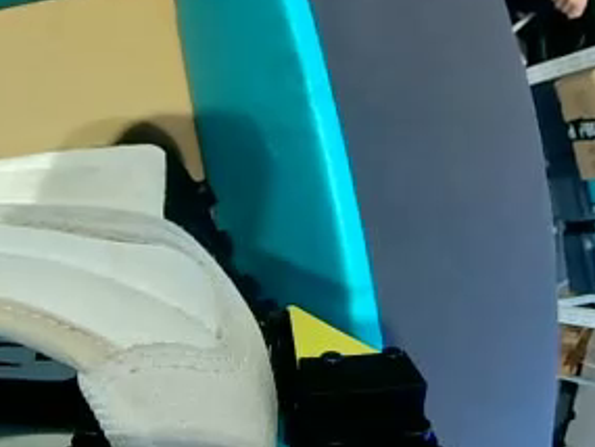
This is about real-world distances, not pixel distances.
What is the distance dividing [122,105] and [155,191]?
5.25 inches

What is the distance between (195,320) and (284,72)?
0.080 meters

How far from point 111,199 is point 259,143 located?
69mm

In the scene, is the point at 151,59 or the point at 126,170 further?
the point at 151,59

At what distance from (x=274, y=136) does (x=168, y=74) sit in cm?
11.8

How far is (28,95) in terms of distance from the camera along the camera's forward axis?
198mm

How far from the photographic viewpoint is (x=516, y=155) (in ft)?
1.191

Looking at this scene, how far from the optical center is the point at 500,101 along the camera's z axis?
0.353 metres

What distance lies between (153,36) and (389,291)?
0.750 feet

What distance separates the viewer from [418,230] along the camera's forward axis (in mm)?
315

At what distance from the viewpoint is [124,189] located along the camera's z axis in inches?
4.37

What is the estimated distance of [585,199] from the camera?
1100 millimetres

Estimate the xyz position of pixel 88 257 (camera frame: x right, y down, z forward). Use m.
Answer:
(-0.042, 0.008, 0.082)

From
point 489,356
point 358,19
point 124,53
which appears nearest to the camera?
point 124,53

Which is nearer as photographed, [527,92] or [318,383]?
[318,383]

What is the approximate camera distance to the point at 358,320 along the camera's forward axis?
131mm

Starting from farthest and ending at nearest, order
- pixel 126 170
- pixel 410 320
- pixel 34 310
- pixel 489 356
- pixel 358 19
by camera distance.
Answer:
1. pixel 489 356
2. pixel 410 320
3. pixel 358 19
4. pixel 126 170
5. pixel 34 310

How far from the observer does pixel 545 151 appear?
3.872 ft

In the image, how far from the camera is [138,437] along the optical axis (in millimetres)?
68

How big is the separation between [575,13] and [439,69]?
2.926 feet

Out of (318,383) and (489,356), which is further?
(489,356)

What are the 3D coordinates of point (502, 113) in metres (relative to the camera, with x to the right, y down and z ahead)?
(0.184, -0.090, 0.354)

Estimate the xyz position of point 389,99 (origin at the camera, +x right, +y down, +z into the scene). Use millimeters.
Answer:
(67, -87, 302)
